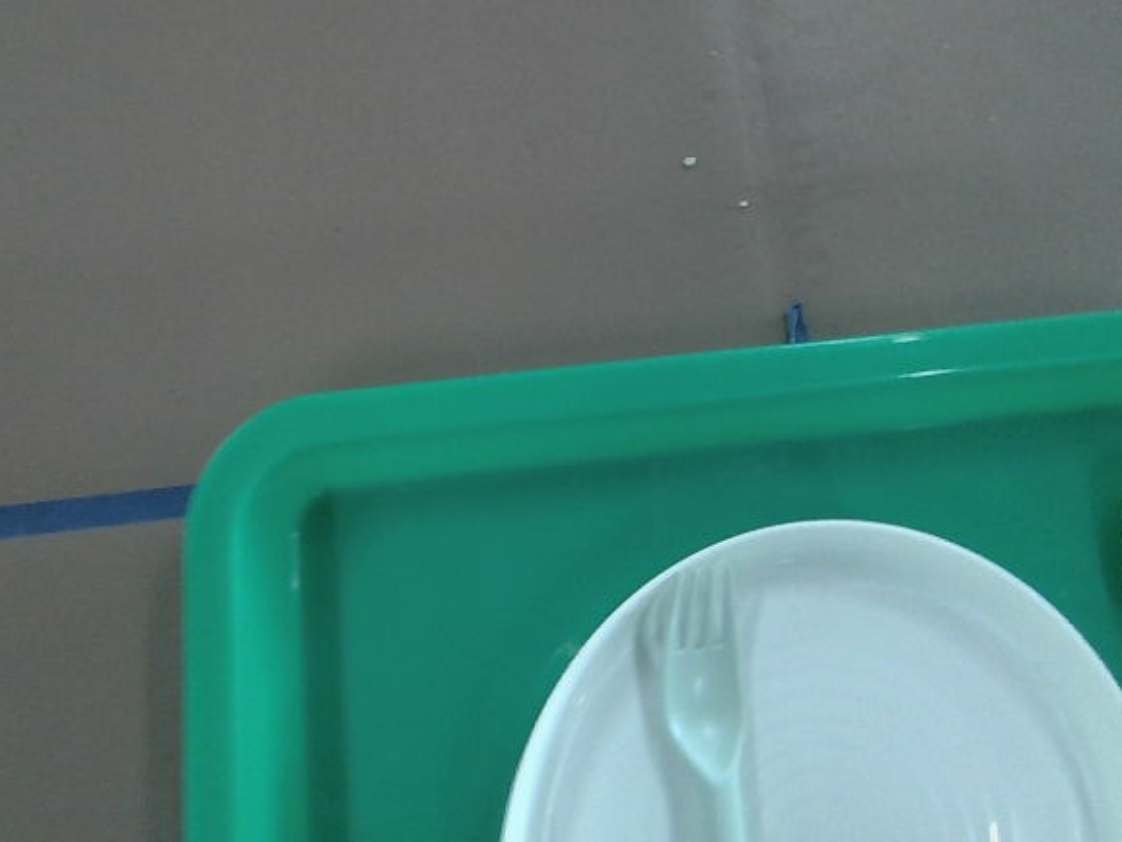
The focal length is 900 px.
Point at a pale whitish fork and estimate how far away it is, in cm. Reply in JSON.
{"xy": [693, 677], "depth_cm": 25.7}
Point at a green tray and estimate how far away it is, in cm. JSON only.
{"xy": [407, 551], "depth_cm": 27.0}
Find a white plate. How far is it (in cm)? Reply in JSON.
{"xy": [926, 704], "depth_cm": 25.9}
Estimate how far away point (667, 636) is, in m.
0.26
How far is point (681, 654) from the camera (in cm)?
25.7
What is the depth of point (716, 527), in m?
0.28
